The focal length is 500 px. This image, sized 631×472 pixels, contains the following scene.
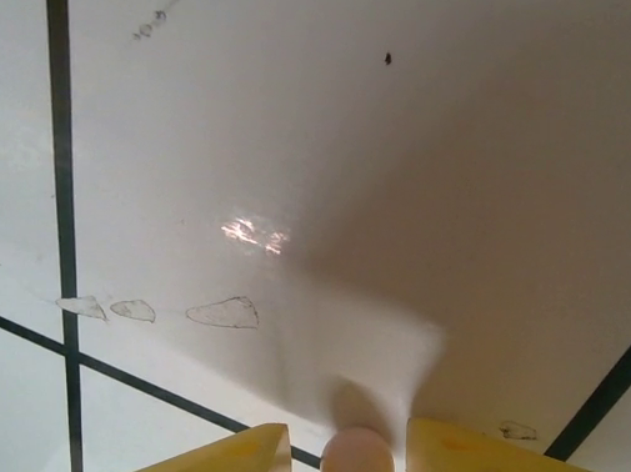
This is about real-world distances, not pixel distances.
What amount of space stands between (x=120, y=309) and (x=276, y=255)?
40 mm

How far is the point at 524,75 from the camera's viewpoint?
6.1cm

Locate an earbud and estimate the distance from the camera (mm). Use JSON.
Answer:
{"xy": [356, 466], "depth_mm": 87}

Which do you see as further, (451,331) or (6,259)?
(6,259)

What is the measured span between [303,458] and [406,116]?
0.249 ft

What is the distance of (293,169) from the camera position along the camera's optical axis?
0.076 meters

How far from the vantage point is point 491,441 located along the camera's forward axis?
75mm

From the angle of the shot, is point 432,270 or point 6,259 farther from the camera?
point 6,259

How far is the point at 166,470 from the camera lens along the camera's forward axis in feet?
0.231

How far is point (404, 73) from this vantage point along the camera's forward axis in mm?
65

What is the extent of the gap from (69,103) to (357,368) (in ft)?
0.220

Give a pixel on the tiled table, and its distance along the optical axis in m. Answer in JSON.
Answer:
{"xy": [311, 147], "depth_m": 0.073}

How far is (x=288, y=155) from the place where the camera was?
0.075m

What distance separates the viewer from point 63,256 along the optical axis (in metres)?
0.100

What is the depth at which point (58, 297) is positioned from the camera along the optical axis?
10.6 cm

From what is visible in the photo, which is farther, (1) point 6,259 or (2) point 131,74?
(1) point 6,259

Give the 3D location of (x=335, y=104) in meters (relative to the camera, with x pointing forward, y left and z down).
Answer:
(0.070, -0.003, -0.018)

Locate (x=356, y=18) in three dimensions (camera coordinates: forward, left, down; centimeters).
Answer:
(6.4, -0.5, -2.8)

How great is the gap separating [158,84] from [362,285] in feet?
0.146
